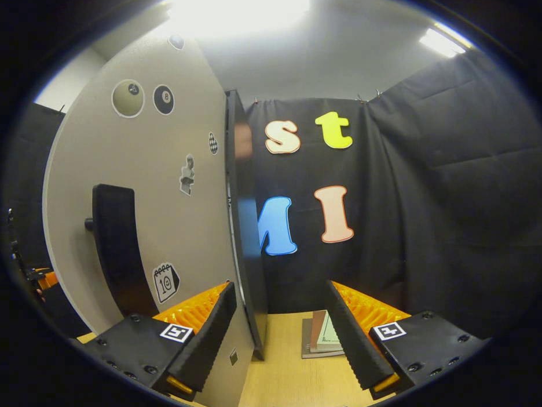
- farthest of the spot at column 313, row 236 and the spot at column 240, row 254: the spot at column 313, row 236
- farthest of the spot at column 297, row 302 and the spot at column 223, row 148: the spot at column 297, row 302
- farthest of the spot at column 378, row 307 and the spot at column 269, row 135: the spot at column 269, row 135
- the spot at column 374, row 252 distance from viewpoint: 78.6 centimeters
